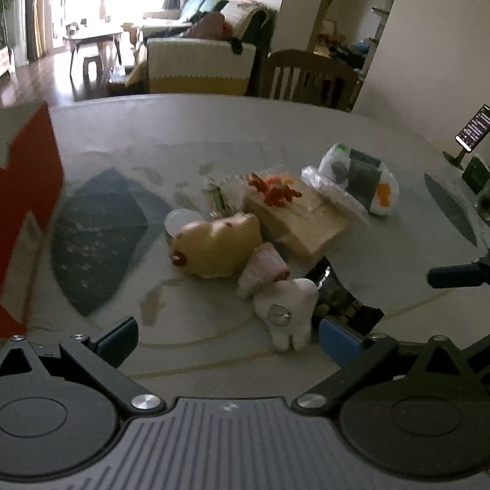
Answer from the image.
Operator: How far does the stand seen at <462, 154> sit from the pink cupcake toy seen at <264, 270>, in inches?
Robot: 31.1 in
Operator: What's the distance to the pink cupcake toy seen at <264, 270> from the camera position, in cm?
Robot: 21.6 cm
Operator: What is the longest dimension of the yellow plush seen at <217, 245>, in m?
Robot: 0.071 m
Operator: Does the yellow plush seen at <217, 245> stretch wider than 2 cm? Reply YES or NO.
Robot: YES
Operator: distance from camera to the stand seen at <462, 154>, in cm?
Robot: 56.7 cm
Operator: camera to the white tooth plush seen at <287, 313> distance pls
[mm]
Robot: 206 mm
